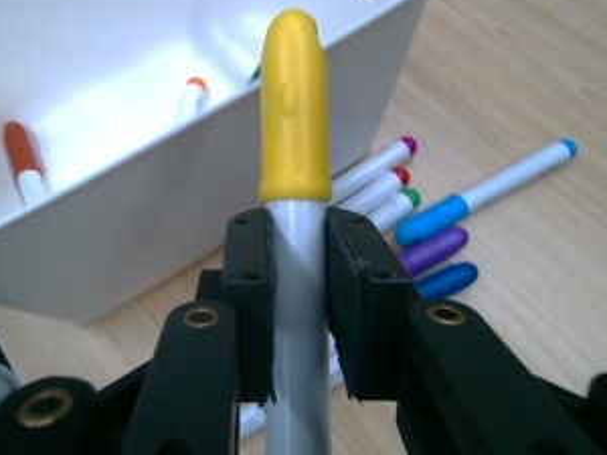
Operator: For a two-finger grasp, how wide is the yellow marker?
Robot: approximately 1.5 cm
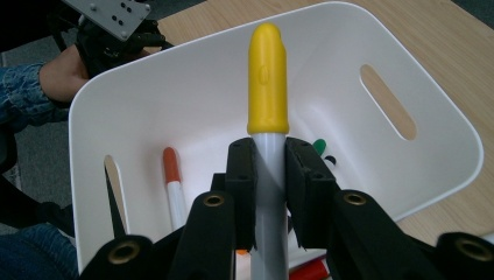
Operator: For a two-finger grasp, how wide is the yellow-capped marker?
Robot: approximately 1.5 cm
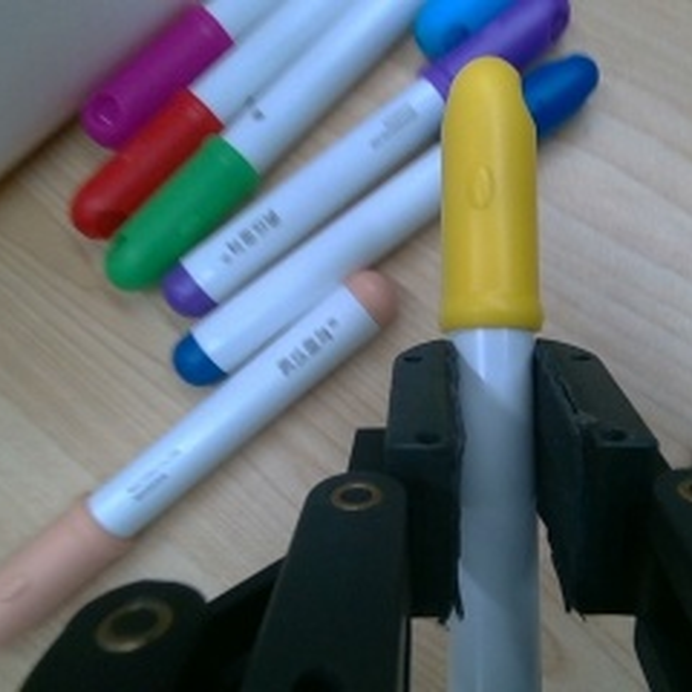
Operator: For a two-finger grasp, how wide is the yellow cap?
Robot: approximately 1.4 cm
